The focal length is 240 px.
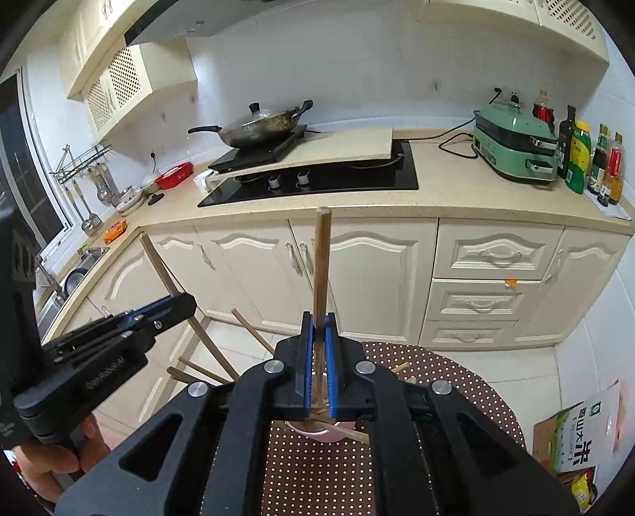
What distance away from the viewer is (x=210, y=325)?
1356mm

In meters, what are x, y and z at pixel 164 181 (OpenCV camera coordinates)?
(-0.882, -0.447, 1.166)

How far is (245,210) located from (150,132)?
1202 millimetres

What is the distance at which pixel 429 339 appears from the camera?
2.851ft

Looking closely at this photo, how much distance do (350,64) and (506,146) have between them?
2.142 ft

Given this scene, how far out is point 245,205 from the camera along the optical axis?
70.3cm

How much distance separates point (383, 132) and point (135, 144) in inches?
62.36

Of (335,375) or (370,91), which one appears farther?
(370,91)

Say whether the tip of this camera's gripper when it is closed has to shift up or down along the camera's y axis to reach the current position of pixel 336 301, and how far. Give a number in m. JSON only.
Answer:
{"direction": "down", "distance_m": 0.113}

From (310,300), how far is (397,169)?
54.2cm

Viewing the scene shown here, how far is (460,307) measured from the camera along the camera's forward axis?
69.4 centimetres

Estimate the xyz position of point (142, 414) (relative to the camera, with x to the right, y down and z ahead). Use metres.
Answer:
(-0.887, 0.790, 0.813)

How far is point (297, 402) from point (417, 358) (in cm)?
34.1

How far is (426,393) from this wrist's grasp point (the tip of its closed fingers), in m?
0.073

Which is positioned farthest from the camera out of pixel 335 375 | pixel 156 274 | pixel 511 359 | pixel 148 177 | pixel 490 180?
pixel 148 177

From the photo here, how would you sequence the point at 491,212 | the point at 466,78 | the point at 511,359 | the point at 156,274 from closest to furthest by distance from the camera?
the point at 491,212 → the point at 466,78 → the point at 511,359 → the point at 156,274

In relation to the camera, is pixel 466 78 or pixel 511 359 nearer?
pixel 466 78

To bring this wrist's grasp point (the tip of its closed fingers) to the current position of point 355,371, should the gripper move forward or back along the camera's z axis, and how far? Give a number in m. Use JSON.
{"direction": "back", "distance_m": 0.053}

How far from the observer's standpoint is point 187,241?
862mm

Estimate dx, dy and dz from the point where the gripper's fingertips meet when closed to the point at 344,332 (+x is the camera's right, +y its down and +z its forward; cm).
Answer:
(11.3, 27.0, 86.1)

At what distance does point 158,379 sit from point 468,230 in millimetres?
1453

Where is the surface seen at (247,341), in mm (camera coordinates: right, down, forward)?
(-378, 444, 1233)

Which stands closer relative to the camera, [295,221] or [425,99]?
[295,221]

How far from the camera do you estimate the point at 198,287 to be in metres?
1.100

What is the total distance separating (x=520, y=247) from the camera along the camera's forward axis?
480mm

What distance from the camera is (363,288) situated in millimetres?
759

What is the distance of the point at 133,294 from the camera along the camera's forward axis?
2.860 feet
